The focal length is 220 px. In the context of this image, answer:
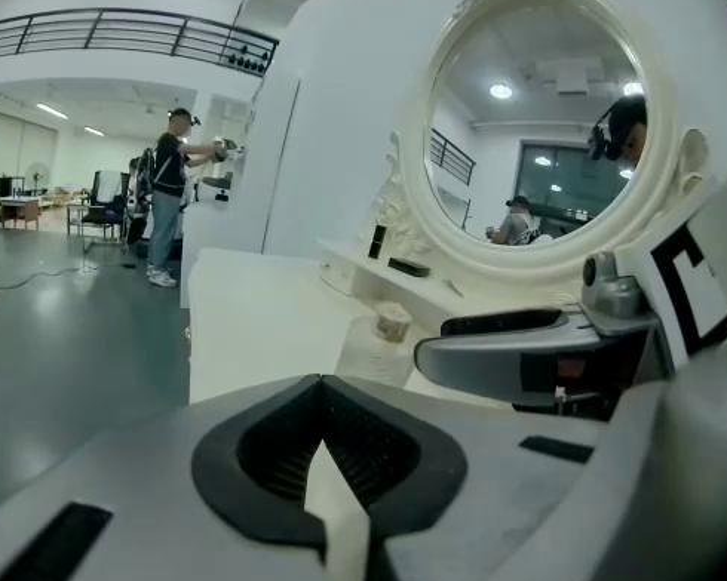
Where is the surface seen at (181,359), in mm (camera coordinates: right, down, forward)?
(-968, 409, 966)

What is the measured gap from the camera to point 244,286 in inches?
14.58

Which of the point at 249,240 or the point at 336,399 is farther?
the point at 249,240

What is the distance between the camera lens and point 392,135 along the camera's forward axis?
50.2cm

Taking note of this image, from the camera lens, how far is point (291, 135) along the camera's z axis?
4.025 feet

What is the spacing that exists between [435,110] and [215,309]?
0.64 m

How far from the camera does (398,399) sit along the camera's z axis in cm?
8.8

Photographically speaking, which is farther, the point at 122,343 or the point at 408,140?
the point at 122,343

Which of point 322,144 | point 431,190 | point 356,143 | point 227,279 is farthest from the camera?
point 322,144

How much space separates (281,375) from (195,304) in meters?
0.18

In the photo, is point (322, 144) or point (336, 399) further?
point (322, 144)

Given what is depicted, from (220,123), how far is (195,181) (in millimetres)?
1328

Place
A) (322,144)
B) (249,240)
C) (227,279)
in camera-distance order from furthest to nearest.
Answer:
(249,240), (322,144), (227,279)

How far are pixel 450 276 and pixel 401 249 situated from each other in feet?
0.44

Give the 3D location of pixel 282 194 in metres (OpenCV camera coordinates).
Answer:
(-0.506, -0.614, 1.284)

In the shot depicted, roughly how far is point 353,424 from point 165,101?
4.55m

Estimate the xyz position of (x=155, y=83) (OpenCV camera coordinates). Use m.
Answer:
(-2.671, -2.759, 1.420)

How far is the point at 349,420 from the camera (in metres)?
0.09

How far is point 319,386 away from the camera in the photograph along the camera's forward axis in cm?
10.2

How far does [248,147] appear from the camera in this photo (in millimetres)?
1198

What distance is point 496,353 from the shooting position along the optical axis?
4.11 inches

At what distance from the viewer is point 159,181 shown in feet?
3.98

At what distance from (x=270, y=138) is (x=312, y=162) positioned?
0.61 metres
